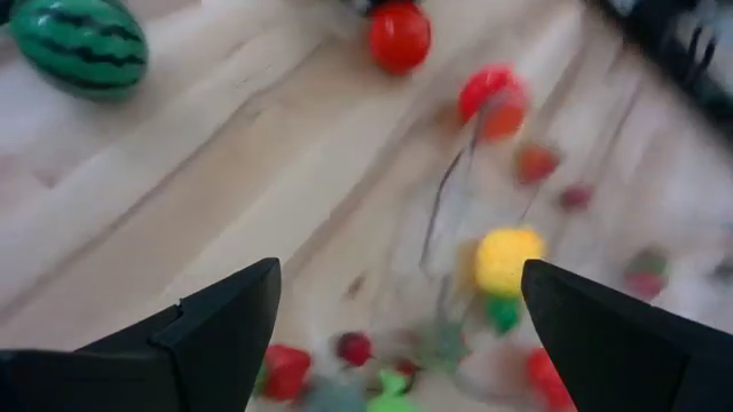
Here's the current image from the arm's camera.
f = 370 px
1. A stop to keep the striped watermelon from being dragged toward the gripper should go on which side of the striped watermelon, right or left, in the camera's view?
Right.
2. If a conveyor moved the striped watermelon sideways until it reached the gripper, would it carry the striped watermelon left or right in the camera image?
Right.
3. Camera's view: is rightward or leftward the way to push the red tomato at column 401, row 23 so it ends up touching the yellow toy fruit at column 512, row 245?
Rightward.
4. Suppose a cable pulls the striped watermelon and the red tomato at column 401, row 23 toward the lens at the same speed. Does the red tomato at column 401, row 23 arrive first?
No.
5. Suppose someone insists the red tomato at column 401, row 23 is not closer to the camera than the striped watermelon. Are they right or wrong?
Right.
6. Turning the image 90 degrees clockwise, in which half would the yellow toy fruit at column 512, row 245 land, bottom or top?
Bottom.
